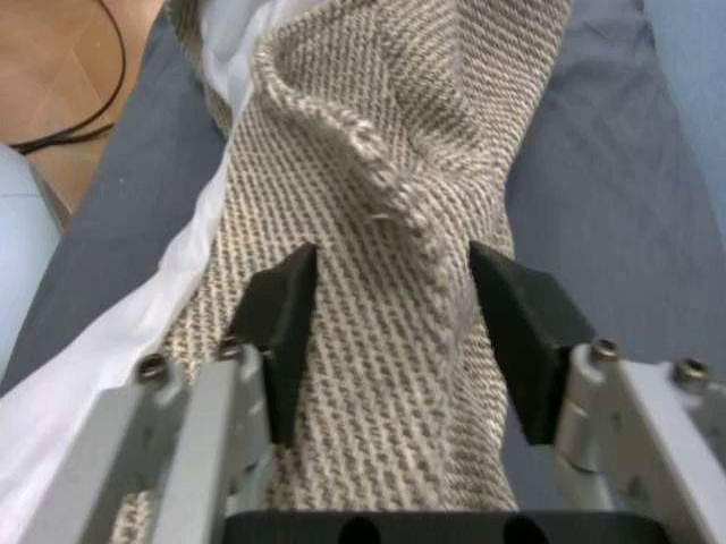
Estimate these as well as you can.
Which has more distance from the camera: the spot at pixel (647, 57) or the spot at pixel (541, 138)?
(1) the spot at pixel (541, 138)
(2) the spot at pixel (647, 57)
2
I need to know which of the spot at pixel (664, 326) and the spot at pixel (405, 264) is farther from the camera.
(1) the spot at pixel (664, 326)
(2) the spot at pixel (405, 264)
1
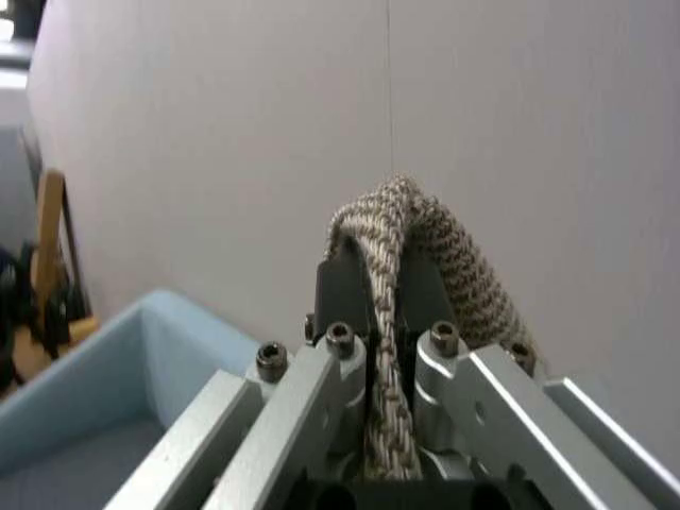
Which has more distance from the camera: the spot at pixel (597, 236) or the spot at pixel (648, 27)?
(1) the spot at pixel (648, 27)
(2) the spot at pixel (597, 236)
2
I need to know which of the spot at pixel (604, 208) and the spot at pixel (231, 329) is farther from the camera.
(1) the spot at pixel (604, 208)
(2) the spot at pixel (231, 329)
2
